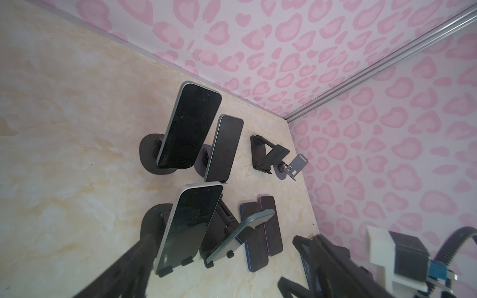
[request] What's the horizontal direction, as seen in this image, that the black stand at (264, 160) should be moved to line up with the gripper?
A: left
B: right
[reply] A
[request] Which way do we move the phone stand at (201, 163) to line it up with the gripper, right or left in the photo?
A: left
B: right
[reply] B
